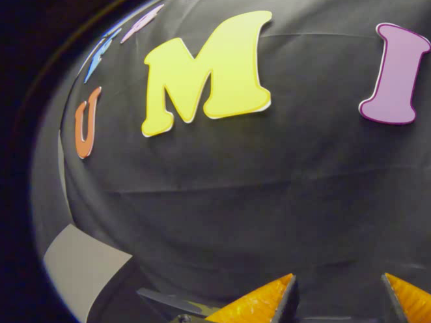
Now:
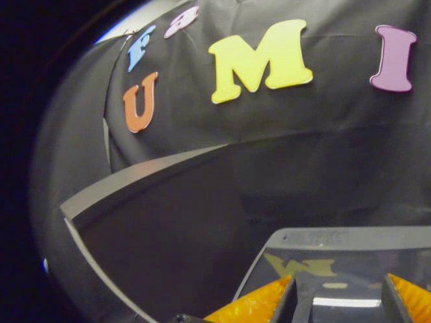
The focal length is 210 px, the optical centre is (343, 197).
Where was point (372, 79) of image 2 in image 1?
[362, 104]
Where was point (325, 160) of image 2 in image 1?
[291, 216]
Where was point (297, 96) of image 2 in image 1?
[251, 131]
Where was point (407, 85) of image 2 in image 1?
[409, 114]
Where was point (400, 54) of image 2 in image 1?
[406, 67]
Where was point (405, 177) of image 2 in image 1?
[392, 232]
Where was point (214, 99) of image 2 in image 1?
[144, 131]
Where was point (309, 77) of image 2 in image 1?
[266, 102]
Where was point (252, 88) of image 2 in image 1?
[187, 116]
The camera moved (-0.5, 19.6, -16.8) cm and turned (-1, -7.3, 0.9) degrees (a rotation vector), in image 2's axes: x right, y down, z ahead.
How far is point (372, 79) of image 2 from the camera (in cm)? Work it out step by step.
Match in image 1: (362, 104)
Lens distortion: too large to triangulate
Estimated depth ~ 56.5 cm
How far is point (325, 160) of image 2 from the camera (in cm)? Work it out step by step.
Match in image 1: (291, 216)
Lens distortion: too large to triangulate
Estimated depth ~ 71.5 cm
